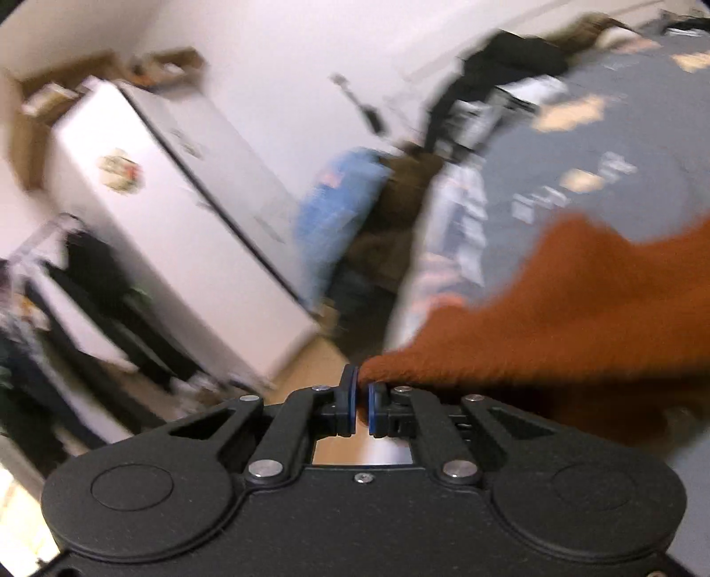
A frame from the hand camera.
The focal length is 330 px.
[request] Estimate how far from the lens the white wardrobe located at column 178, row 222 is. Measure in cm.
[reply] 132.0cm
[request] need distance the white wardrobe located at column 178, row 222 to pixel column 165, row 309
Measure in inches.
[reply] 16.9in
